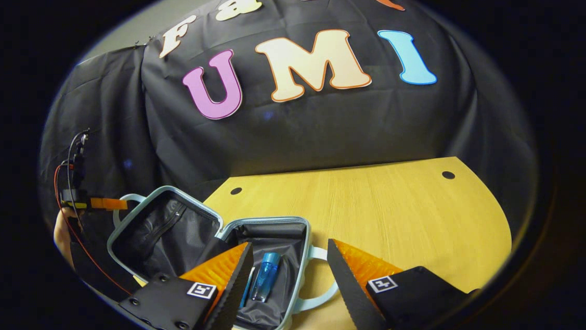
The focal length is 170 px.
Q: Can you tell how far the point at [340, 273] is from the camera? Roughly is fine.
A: The depth is 4 in.
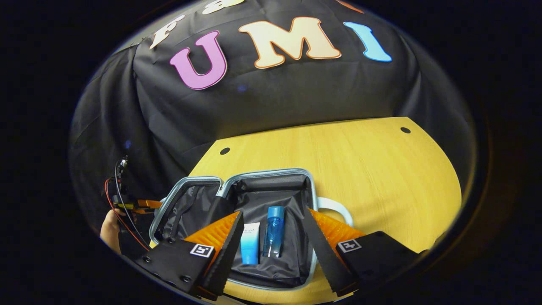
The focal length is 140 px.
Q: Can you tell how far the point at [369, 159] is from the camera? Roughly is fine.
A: The depth is 14 in.
